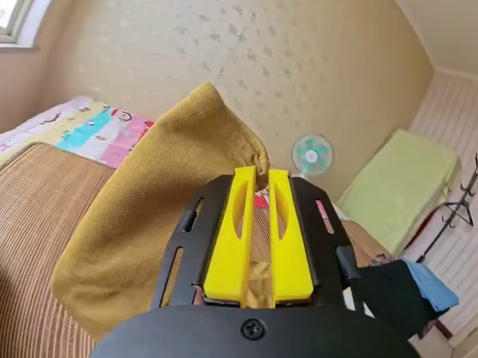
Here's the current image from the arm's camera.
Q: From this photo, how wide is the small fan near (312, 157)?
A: That'd be about 1.1ft.
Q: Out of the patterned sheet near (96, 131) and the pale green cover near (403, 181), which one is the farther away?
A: The more distant is the pale green cover.
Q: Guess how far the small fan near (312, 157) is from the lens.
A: Roughly 5.2ft.
